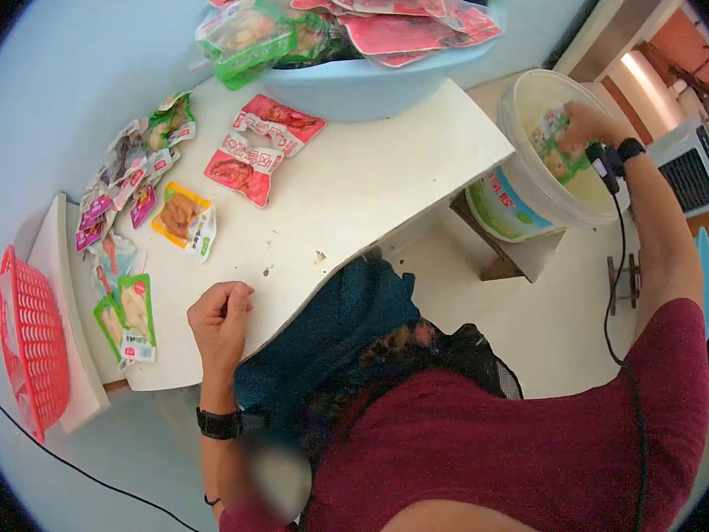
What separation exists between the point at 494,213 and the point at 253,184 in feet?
1.601

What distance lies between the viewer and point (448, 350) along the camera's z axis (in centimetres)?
42.7

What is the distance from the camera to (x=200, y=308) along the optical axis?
273 mm

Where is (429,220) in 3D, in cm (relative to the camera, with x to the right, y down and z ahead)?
(25.1, -15.1, 88.3)

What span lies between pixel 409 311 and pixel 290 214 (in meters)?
0.269

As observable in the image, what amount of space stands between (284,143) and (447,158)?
0.220m

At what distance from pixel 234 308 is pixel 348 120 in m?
0.279

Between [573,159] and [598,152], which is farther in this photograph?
[573,159]

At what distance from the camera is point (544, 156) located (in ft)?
1.217

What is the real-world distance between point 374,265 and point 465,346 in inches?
8.60

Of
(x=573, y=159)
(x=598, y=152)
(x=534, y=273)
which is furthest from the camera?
(x=534, y=273)

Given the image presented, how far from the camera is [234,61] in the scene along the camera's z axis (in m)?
0.153

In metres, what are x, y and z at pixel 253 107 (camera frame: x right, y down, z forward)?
(-0.153, -0.237, 0.339)

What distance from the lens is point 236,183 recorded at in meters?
0.331

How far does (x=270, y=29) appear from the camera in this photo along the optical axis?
0.152 metres

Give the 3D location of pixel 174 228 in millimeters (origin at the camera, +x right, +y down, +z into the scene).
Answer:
(-264, -53, 334)

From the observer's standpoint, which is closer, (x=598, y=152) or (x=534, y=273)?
(x=598, y=152)

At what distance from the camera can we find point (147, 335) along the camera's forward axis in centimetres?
32.7

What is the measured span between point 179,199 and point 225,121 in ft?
0.451

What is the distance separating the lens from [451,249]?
3.015ft

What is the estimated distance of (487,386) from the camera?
1.246 ft

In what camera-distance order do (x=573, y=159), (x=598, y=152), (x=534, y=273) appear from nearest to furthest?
(x=598, y=152), (x=573, y=159), (x=534, y=273)
